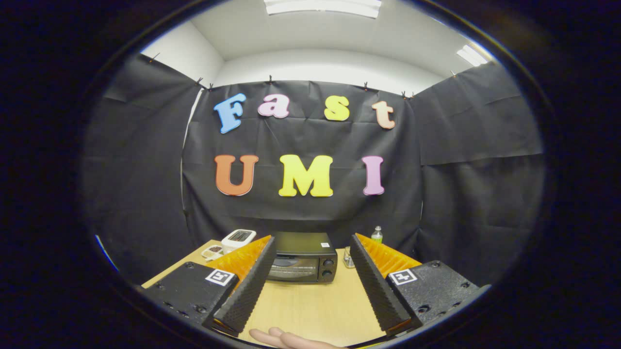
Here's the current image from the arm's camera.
Is the green cap at pixel [377, 235] or is the black toaster oven at pixel [304, 263] the farther one from the camera? -> the green cap
How far from the camera would you say the point at [285, 265] is? No need to be exact. Say it as you would aloud. -> five hundred millimetres
Compute the norm of the vector from the black toaster oven at pixel [304, 263] to the point at [285, 265]. No need to be exact. Say it as you would aloud. -> seventy-six millimetres
Let me know the depth of the point at [383, 91]. No need to be exact. Say it as you would aloud. -> one thousand one hundred seventy-two millimetres
Work out how far the point at [196, 195] is from the camera's viewpoint. No need to be exact. Say it as you would aloud. -> nine hundred eight millimetres
Going by depth from the camera, is the point at [441, 146] the nearer one relative to the point at [214, 114]? -> yep
camera to the point at [272, 72] distance pls
No need to be exact. Say it as you would aloud. -> one thousand one hundred twenty-three millimetres
From this vantage point, how far off is the point at [248, 114]? No need to be exact. Say it as you would aloud. -> one thousand fifty-five millimetres
